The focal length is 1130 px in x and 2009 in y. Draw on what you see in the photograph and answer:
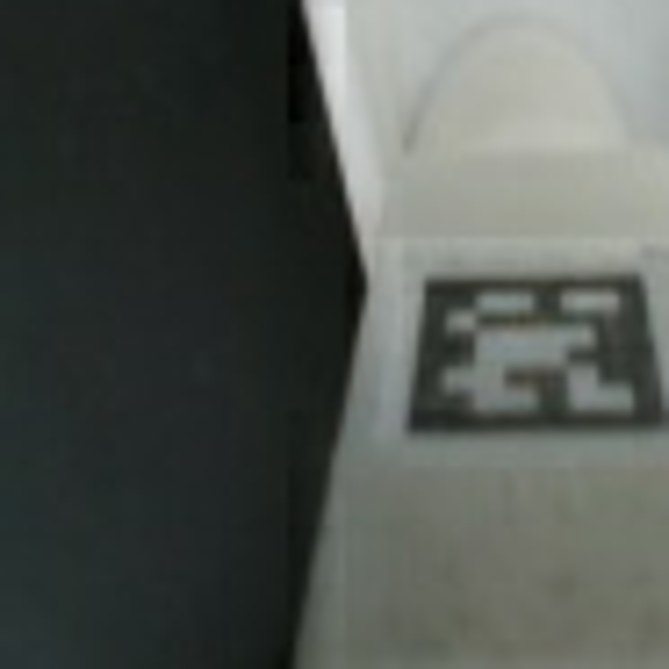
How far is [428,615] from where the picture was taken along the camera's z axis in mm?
70

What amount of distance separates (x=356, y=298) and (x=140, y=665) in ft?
0.16

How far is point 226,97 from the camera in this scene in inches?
6.43

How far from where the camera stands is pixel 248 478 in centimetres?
17.6

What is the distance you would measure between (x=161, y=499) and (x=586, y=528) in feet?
0.37

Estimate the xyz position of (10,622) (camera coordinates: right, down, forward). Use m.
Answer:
(-0.049, 0.024, 0.184)

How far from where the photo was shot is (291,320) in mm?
170

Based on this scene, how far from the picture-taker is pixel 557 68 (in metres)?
0.16

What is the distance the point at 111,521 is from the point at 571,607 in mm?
120

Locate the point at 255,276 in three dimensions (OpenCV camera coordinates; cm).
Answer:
(-1.1, -0.5, 16.9)

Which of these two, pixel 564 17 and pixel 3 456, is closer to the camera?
pixel 564 17

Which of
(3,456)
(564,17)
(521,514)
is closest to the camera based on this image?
(521,514)

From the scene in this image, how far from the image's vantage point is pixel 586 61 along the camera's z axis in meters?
0.16

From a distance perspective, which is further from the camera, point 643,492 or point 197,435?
point 197,435

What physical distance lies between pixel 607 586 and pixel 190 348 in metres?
0.11

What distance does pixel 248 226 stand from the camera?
167mm

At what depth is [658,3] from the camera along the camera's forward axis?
0.15m

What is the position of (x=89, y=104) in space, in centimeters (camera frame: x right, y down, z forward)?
(-3.4, -1.9, 16.6)

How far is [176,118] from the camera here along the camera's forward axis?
0.540 feet

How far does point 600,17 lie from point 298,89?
1.71 inches

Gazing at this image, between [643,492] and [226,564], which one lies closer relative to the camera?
[643,492]

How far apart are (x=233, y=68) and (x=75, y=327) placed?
3.3 centimetres

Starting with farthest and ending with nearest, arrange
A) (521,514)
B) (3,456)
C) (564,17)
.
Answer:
(3,456) → (564,17) → (521,514)
